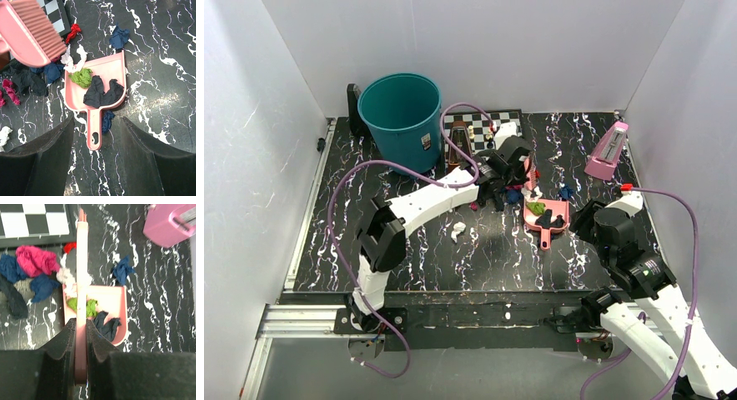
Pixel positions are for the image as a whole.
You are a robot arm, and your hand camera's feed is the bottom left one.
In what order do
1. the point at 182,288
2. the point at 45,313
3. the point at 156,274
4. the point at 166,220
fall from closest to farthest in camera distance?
1. the point at 45,313
2. the point at 166,220
3. the point at 156,274
4. the point at 182,288

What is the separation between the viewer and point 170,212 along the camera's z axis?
0.344 m

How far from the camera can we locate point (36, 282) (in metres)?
0.264

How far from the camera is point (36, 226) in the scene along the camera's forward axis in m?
0.260

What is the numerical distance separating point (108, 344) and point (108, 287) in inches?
10.69

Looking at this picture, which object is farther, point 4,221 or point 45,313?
point 45,313

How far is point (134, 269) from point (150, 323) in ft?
0.471

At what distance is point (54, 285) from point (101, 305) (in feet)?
0.366

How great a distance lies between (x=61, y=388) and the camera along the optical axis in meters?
0.061

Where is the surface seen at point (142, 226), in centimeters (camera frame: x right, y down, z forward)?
(10.7, -18.2, 39.6)

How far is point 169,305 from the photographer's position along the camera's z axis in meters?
0.452

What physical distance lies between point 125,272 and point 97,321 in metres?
0.124

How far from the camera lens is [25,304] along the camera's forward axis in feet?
0.890

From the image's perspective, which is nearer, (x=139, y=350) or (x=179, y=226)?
(x=179, y=226)

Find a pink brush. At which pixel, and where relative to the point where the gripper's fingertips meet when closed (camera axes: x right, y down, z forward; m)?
(81, 265), offset (0.001, -0.051, -0.009)

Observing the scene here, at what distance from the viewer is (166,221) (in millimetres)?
348

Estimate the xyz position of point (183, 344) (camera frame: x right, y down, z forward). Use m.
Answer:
(0.248, 0.125, 0.487)

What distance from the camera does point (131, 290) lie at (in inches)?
15.28
